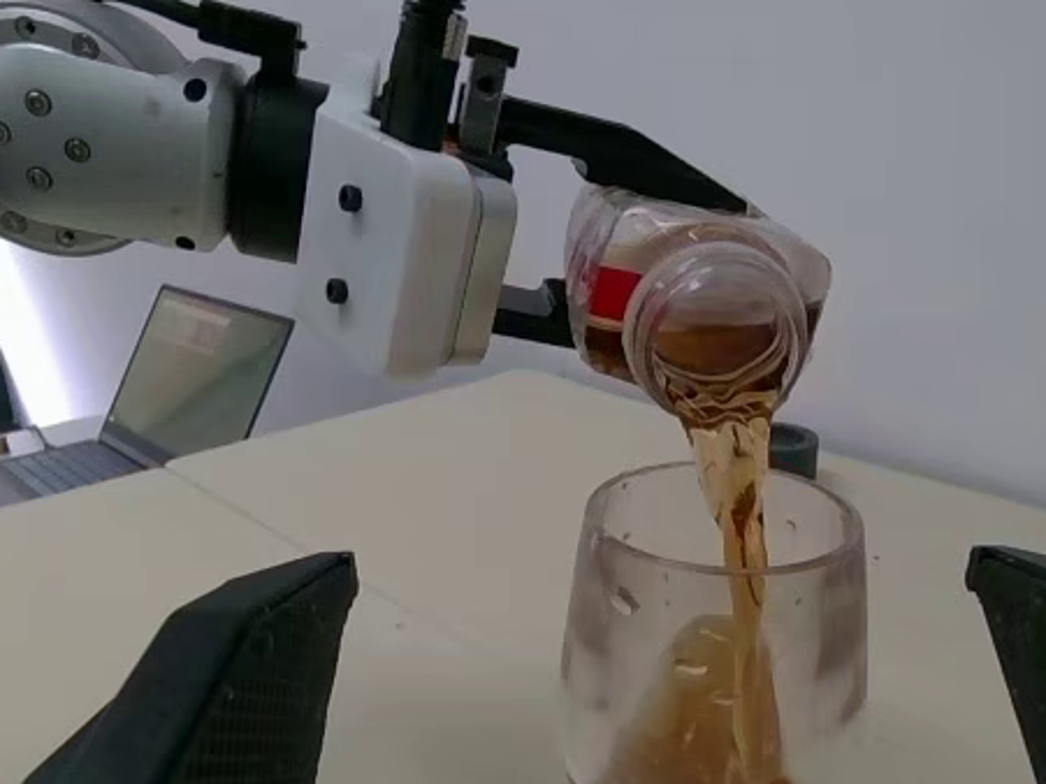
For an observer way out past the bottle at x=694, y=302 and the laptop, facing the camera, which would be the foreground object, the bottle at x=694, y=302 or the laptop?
the laptop

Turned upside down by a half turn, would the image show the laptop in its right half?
yes

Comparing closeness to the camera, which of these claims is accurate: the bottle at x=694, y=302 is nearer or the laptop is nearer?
the bottle is nearer

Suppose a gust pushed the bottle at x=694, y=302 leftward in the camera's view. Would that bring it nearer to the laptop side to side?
yes

